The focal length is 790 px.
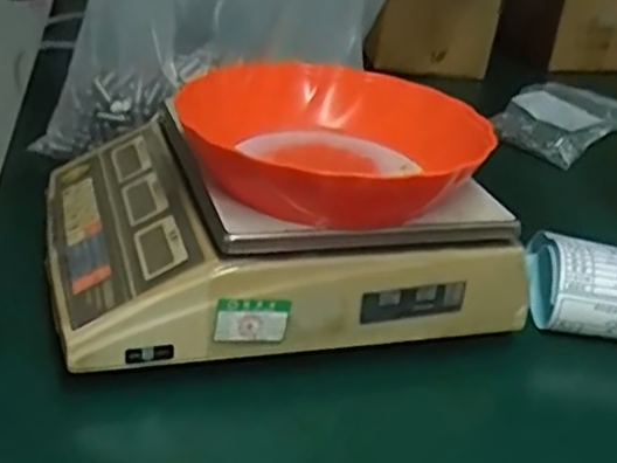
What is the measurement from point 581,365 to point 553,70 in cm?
83.3

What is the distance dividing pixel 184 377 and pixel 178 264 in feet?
0.239

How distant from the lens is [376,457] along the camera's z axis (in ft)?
1.767

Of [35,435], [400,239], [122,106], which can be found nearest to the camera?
[35,435]

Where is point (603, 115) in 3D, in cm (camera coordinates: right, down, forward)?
(37.7, -14.9, 103.3)

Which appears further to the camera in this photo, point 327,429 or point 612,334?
point 612,334

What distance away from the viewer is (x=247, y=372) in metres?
0.518

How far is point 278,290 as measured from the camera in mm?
503

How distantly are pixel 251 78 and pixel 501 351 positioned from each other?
0.926 feet

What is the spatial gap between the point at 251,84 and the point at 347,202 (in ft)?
0.506

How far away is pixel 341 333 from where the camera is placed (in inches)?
21.10

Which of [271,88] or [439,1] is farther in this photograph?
[439,1]

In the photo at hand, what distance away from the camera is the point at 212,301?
489 mm

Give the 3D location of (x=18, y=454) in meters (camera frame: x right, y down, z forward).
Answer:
(-0.165, 0.126, 0.445)

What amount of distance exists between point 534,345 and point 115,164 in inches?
14.50

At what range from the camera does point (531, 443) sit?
1.941ft

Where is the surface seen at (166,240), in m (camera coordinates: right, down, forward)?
(-0.096, 0.006, 0.535)

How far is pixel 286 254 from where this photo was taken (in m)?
0.498

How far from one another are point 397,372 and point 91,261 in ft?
0.744

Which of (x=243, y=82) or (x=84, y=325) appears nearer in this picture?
(x=84, y=325)

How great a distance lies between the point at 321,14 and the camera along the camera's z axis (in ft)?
2.729

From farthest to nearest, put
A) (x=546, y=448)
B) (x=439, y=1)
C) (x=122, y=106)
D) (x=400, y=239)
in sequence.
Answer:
(x=439, y=1) > (x=122, y=106) > (x=546, y=448) > (x=400, y=239)

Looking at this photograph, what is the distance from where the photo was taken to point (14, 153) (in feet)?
2.731
